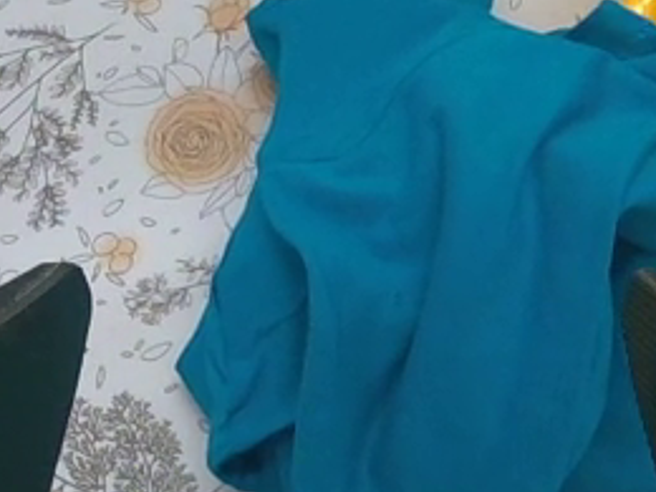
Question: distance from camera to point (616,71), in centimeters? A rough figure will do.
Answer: Maybe 27 centimeters.

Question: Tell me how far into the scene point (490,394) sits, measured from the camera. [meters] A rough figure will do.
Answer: About 0.26 meters from the camera.

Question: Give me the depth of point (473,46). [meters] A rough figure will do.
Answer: I'd say 0.28 meters.

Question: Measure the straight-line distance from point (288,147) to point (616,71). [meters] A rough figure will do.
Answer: About 0.10 meters apart.

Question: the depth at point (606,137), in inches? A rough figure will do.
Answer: It's about 10 inches away.

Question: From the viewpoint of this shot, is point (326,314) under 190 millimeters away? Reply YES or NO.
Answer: NO.

